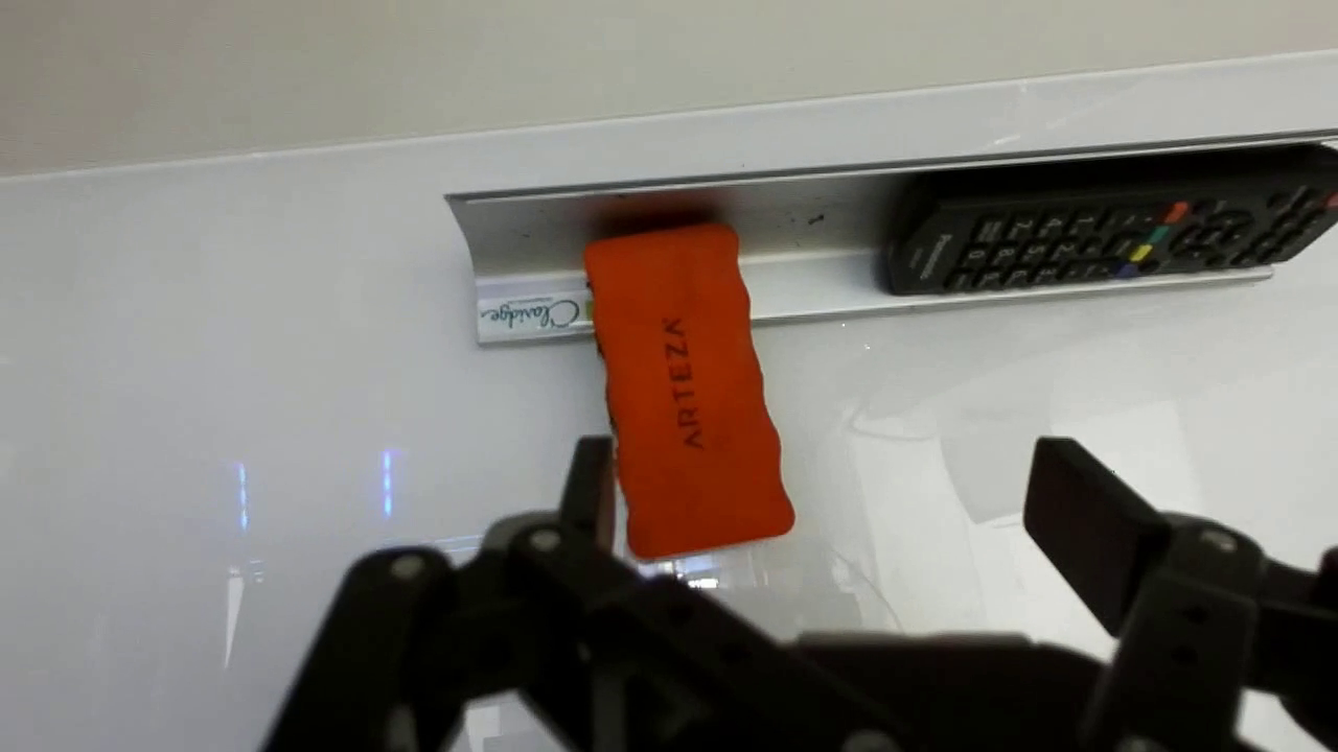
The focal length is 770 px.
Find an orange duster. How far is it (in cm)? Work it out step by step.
Location: (694, 392)
Endpoints: (662, 224), (714, 549)
Size in pixels = √((714 − 662)² + (549 − 224)²) = 329 px
Physical size ≈ 11.2 cm
Depth = focal length × physical size ÷ size in pixels = 770 × 11.2 ÷ 329 = 26.2 cm
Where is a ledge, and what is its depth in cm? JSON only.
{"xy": [533, 240], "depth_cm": 26.8}
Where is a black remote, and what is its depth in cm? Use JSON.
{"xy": [1087, 225], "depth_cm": 25.7}
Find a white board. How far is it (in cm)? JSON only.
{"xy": [209, 385], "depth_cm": 28.5}
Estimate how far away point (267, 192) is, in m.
0.306
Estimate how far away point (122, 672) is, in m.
0.265
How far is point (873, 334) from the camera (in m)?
0.297
